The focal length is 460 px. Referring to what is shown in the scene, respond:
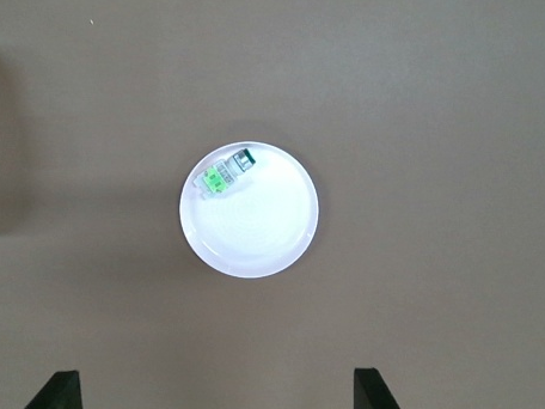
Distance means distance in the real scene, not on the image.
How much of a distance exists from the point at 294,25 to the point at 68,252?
43.7 cm

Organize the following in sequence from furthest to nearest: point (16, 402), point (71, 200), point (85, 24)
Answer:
1. point (16, 402)
2. point (71, 200)
3. point (85, 24)

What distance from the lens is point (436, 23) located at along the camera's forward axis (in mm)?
592

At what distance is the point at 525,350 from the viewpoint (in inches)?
26.60

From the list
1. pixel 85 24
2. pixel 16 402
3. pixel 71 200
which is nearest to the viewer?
pixel 85 24

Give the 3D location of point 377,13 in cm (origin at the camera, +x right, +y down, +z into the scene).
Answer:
(13.1, -23.9, 58.9)

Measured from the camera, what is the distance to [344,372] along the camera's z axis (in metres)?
0.68

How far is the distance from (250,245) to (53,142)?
11.95 inches

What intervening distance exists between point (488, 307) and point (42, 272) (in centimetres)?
63.7

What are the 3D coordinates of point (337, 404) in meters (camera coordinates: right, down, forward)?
(0.097, 0.299, 0.689)

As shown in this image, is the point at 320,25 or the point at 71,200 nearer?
the point at 320,25

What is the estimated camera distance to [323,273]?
65.1cm

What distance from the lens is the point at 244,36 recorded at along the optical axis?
59.2 centimetres

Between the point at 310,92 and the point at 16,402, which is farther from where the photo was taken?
the point at 16,402

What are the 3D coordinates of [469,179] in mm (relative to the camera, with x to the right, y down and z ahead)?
(261, -33, 629)

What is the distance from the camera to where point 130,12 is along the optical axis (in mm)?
585

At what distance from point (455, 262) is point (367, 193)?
159 mm

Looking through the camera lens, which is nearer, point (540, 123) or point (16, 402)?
point (540, 123)

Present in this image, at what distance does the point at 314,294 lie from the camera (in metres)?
0.66

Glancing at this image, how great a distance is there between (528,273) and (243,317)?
402 mm

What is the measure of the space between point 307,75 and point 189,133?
0.564ft

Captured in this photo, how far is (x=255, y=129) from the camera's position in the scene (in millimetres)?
614

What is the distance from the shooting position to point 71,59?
594 millimetres
